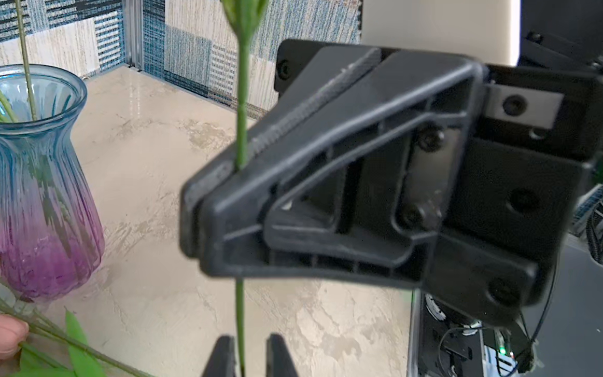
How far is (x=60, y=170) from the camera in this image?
0.30 metres

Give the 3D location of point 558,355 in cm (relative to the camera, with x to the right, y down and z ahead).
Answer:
(32.4, 19.7, 51.9)

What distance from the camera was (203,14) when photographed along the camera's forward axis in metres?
0.73

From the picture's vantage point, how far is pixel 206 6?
0.72 m

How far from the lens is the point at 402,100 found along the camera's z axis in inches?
3.47

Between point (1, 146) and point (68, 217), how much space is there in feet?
0.32

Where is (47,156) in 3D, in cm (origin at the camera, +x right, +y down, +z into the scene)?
(-22.1, -2.5, 27.5)

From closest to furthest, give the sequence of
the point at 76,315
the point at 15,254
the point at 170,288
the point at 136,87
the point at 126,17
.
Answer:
the point at 15,254
the point at 76,315
the point at 170,288
the point at 136,87
the point at 126,17

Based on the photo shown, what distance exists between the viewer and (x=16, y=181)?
278 millimetres

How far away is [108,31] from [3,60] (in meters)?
0.26

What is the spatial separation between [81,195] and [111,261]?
0.12 metres

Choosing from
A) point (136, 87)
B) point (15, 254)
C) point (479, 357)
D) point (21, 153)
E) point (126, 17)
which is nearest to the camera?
point (21, 153)

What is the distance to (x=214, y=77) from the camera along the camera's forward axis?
805mm

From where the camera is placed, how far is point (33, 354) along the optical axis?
312mm

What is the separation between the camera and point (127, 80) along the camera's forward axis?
739 millimetres

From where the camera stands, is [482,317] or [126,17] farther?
[126,17]

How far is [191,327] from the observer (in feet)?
1.30

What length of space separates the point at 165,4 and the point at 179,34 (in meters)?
0.07

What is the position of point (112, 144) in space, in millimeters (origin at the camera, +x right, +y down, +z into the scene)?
(-337, -72, 576)

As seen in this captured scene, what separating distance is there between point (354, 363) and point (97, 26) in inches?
31.42

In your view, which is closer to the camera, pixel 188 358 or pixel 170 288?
pixel 188 358

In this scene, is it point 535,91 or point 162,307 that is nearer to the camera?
point 535,91

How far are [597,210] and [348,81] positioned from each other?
0.78 meters
